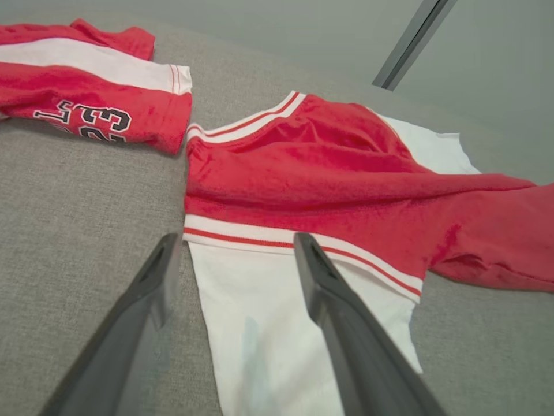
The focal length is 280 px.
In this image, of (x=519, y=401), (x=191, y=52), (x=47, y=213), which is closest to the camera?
(x=47, y=213)

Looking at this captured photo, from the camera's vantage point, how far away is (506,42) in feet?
2.180

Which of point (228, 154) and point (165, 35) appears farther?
point (165, 35)

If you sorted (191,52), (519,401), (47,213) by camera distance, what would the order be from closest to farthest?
(47,213), (519,401), (191,52)

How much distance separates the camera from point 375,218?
8.00 inches

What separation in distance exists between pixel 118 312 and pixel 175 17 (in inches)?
27.35

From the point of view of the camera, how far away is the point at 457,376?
18.4 centimetres

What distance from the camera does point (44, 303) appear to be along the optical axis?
12.7 centimetres

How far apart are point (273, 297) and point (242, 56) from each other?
312 millimetres

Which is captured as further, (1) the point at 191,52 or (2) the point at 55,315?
(1) the point at 191,52

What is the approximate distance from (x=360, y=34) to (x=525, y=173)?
1.428ft

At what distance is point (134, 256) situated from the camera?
0.155 metres

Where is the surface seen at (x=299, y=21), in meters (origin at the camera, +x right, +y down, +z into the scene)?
(0.046, -0.394, 0.612)

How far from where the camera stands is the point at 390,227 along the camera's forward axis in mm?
203

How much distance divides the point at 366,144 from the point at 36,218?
24.8cm

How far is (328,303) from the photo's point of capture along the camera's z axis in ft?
0.252

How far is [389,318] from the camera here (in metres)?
0.181

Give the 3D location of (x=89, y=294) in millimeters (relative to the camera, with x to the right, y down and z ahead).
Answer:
(-100, 46, 137)

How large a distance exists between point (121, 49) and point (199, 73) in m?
0.076

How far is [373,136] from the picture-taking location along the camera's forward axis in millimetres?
284

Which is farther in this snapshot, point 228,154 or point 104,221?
point 228,154

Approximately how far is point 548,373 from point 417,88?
2.280ft

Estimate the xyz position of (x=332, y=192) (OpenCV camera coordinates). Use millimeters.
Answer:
(35, -10, 188)
